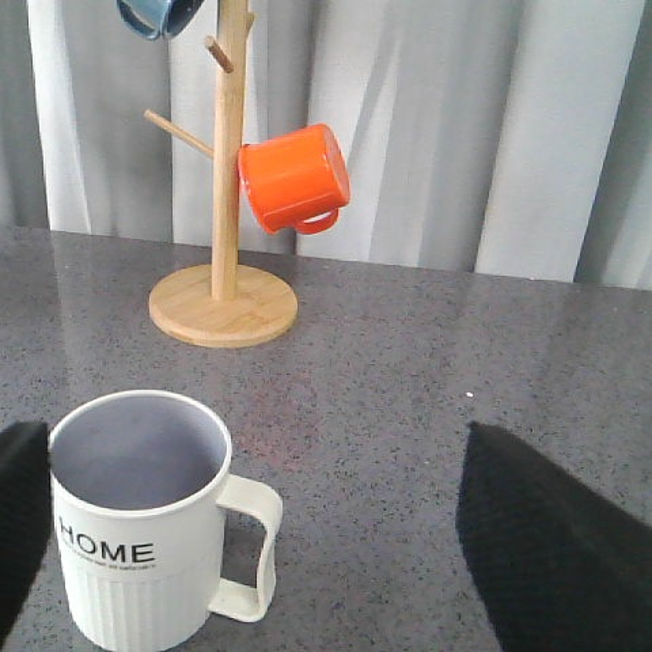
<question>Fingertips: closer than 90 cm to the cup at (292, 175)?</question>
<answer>yes</answer>
